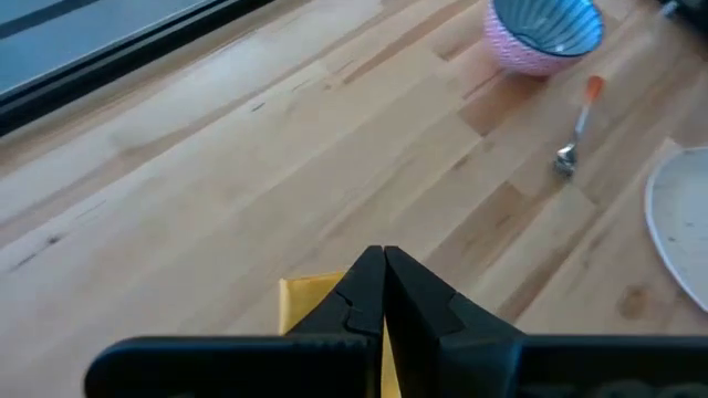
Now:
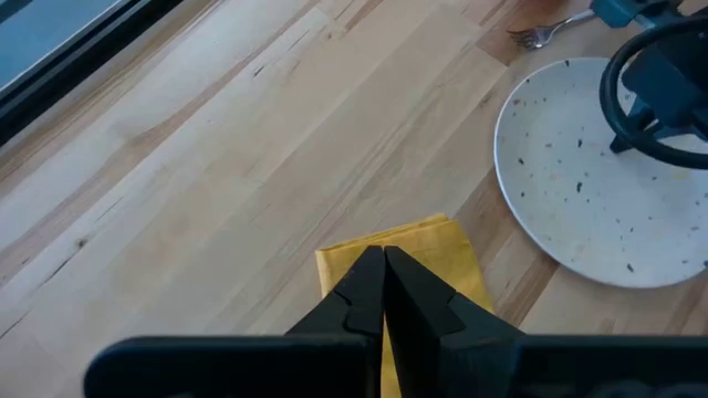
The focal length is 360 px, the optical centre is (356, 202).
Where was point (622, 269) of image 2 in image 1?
hidden
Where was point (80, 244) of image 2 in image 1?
[51, 241]
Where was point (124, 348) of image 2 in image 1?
on the gripper
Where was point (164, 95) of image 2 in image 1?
[165, 115]
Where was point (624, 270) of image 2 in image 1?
hidden
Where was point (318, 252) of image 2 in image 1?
[282, 281]
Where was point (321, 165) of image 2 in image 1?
[300, 199]
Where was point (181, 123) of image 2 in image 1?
[177, 142]
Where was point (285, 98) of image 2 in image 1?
[278, 135]
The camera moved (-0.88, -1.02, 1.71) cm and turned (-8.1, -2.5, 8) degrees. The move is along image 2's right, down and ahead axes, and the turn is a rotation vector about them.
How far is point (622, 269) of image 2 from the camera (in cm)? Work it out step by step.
In image 1: hidden, so can't triangulate
Estimated depth ≈ 27.8 cm
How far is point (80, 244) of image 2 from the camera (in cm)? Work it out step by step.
In image 1: (51, 241)
Lens distortion: small
With the camera's turn undone = (51, 241) rotated by (8.1, 2.5, -8) degrees = (85, 229)
Disparity in y = 229 - 244 = -15 px
Pixels from centre = 229 - 202 = 27 px
Depth = (focal length · move down - pixels from centre · move ahead) / disparity = (360 · (-1.02) - 27 · 1.71) / (-15) = (-367.2 - 46.17) / (-15) = -413.37 / (-15) = 27.6 cm
